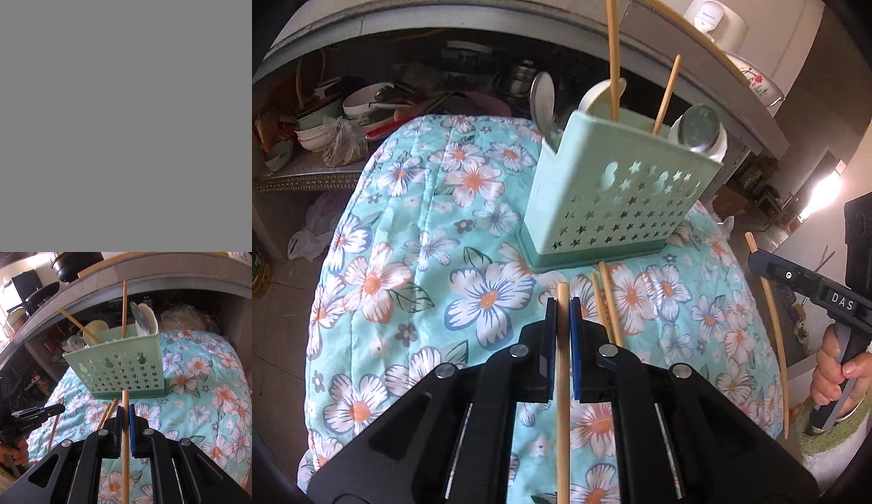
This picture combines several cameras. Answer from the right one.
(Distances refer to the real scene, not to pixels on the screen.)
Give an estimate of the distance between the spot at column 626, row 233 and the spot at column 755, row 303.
11.8 in
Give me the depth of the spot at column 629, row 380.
2.5 in
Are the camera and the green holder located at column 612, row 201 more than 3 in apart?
Yep
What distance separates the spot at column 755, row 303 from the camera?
12.1 in
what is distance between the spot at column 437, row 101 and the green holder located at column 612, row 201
19.4 in
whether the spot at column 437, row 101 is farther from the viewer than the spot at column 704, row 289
Yep
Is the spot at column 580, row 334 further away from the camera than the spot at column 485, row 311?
Nope
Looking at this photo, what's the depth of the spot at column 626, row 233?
9.3 in
